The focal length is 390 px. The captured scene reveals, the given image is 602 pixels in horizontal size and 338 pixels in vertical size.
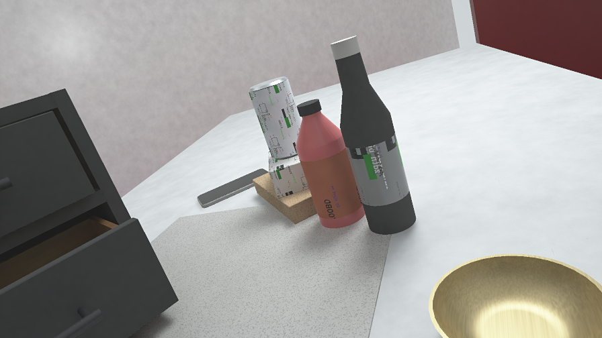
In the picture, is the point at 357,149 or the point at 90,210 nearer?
the point at 357,149

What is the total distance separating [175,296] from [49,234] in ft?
1.049

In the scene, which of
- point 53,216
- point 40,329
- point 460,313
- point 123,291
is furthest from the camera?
point 53,216

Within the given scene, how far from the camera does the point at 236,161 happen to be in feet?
3.422

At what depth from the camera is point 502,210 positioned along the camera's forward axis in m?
0.450

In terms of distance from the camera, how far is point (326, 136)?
493mm

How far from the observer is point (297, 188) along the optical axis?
1.996 ft

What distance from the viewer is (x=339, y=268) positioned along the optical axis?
441 mm

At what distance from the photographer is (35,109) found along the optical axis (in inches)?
18.09

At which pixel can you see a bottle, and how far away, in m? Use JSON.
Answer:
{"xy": [371, 145], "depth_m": 0.436}

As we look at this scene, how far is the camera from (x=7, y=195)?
43.4 centimetres

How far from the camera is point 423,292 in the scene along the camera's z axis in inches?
14.51

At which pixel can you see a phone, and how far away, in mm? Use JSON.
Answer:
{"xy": [229, 189], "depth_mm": 811}

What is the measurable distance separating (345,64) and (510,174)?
27.9cm

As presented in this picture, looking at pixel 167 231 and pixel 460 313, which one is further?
pixel 167 231

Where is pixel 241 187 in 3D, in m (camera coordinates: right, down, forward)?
(-0.121, 0.038, 0.798)

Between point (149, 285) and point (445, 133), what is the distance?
22.73 inches

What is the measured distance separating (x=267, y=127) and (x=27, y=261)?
0.368m

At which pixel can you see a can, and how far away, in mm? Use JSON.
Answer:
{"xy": [277, 116], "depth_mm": 606}

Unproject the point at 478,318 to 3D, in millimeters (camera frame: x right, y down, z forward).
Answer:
(143, 120, 316)
